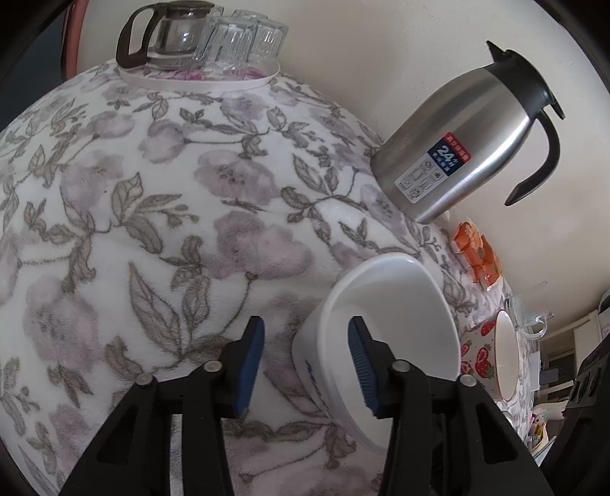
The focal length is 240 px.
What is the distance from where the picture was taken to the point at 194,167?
0.166m

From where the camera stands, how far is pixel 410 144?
22.1 centimetres

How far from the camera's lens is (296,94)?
29.2 centimetres

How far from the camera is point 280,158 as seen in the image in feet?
0.698

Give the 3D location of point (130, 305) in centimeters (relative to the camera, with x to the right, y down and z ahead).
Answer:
(-10.3, 2.5, 10.9)

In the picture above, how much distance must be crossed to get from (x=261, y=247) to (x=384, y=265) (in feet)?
0.270

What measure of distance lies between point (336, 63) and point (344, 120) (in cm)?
12.5

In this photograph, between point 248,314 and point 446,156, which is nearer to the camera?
point 248,314

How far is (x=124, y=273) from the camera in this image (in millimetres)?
113

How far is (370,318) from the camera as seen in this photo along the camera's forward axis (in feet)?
0.580

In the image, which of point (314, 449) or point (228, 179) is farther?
point (228, 179)

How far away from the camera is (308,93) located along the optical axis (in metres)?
0.311

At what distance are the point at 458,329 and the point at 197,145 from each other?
0.342 metres

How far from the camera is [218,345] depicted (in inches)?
4.96

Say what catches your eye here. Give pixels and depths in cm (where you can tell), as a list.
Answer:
- strawberry-patterned bowl [503,355]
- white squarish bowl [393,324]: 16.5 cm
- steel thermos jug [465,141]: 17.5 cm

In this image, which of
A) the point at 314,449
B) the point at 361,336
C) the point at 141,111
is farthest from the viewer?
the point at 141,111

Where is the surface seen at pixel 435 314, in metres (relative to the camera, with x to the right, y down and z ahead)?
(0.092, 0.037, 0.142)

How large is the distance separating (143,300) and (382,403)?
5.22 inches
